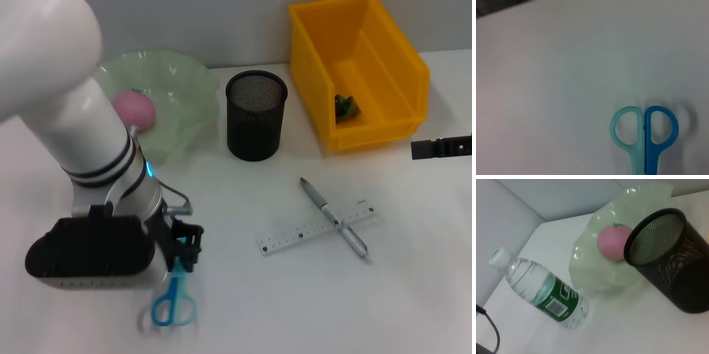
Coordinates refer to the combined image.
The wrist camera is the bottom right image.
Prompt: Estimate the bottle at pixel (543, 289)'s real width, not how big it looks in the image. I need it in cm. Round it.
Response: 6 cm

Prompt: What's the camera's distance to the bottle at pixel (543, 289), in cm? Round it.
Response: 51 cm

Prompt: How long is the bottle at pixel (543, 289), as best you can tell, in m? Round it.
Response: 0.18 m

